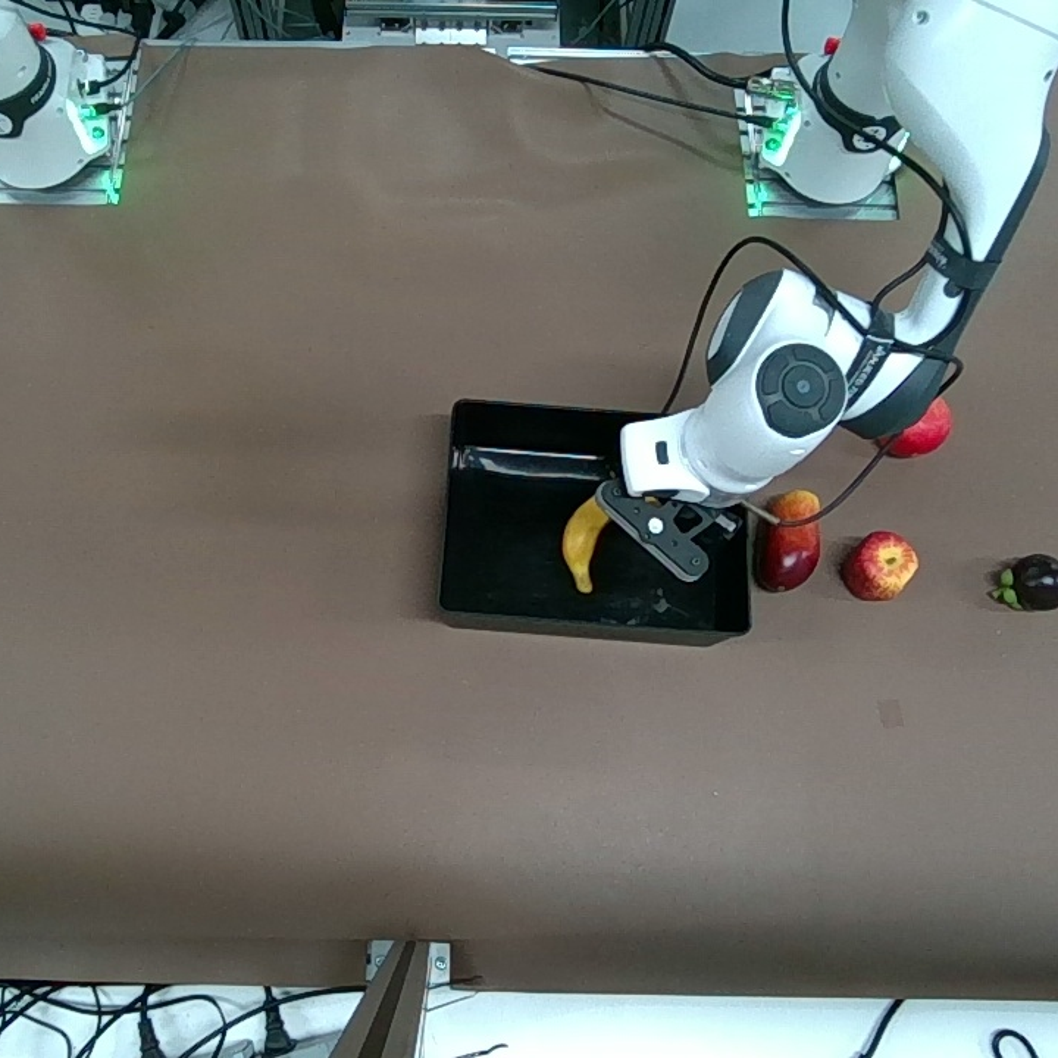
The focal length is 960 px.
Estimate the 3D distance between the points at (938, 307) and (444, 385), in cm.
57.5
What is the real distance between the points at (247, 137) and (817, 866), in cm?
112.9
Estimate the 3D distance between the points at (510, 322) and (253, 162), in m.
0.415
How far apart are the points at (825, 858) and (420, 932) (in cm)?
42.5
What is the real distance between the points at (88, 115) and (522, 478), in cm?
75.4
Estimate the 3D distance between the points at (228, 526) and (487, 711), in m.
0.366
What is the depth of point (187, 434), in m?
1.155
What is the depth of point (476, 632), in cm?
107.5
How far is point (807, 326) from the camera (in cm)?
72.9
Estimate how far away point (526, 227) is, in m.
1.240
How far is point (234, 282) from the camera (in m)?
1.220
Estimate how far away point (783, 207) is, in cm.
126.7
